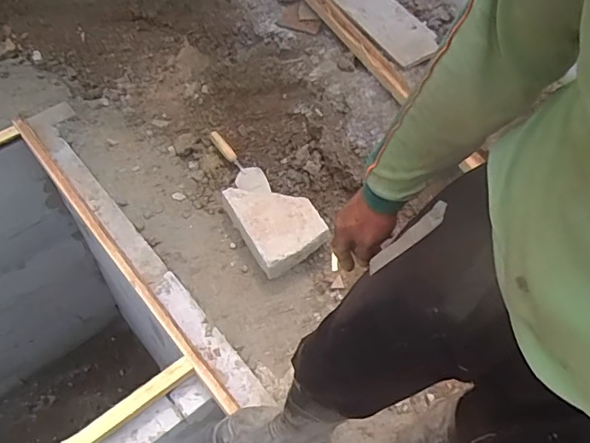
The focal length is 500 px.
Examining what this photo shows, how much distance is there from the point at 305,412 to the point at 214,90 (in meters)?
1.058

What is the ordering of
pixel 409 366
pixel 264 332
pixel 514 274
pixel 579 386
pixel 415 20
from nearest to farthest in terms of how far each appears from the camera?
pixel 579 386 → pixel 514 274 → pixel 409 366 → pixel 264 332 → pixel 415 20

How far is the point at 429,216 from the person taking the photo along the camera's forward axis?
537 millimetres

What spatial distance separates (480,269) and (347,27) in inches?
45.20

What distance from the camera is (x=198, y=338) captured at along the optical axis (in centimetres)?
122.3

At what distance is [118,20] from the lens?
64.43 inches

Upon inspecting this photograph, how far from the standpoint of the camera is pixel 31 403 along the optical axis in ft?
7.495

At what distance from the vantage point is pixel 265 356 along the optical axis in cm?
123.1

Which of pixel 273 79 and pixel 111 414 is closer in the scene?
pixel 111 414

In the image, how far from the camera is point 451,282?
49.3 centimetres

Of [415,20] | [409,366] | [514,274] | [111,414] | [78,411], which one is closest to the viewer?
[514,274]

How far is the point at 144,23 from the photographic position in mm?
1649

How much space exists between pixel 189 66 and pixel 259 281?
2.550 feet

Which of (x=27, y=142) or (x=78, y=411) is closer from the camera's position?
(x=27, y=142)

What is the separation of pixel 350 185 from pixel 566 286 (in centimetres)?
108.5

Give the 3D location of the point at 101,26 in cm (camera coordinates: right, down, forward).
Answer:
(-63.3, -63.5, 161.9)

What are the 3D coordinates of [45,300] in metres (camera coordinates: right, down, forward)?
(-1.019, 0.323, 2.003)

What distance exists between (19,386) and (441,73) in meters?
2.433

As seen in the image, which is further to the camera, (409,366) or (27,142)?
(27,142)

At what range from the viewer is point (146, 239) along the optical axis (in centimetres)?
133.6

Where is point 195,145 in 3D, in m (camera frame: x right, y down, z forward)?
(-0.302, -0.230, 1.518)

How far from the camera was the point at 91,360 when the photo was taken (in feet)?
7.977

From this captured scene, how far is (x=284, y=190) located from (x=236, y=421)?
658 mm
